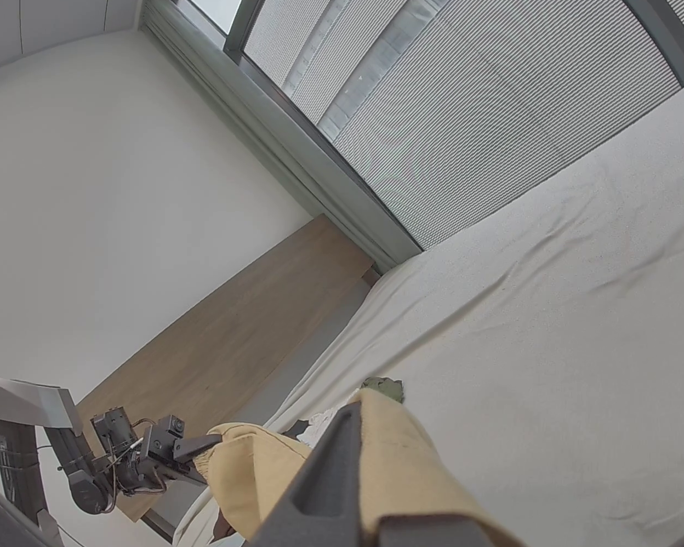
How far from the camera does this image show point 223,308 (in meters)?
1.068

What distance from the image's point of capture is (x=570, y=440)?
0.207 m

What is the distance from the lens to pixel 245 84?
1.256 metres

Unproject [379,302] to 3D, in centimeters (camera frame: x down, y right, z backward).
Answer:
(11.8, 15.1, -114.6)

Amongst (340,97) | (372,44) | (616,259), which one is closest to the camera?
(616,259)

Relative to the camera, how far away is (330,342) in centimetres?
124.3

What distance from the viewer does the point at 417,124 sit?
110.8cm

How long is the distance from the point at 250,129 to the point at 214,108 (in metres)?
0.348

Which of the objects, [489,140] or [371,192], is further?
[371,192]

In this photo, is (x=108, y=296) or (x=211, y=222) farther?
(x=211, y=222)

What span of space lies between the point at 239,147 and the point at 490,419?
5.548 feet

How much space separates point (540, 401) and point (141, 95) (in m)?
2.084

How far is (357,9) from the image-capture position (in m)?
0.935

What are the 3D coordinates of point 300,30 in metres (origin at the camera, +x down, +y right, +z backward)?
(-1.198, -0.230, -1.126)

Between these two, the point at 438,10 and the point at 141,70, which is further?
the point at 141,70

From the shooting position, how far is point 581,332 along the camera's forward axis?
0.291 meters

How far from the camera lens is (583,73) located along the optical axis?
632 millimetres

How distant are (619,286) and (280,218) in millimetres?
1415

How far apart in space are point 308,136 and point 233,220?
54.3 centimetres

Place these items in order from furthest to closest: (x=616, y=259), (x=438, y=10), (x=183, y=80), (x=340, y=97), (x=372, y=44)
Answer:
(x=183, y=80)
(x=340, y=97)
(x=372, y=44)
(x=438, y=10)
(x=616, y=259)

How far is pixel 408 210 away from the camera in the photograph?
1364mm

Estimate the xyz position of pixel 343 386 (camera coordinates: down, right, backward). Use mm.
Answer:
(302, 1, -733)

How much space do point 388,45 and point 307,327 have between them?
4.110 ft
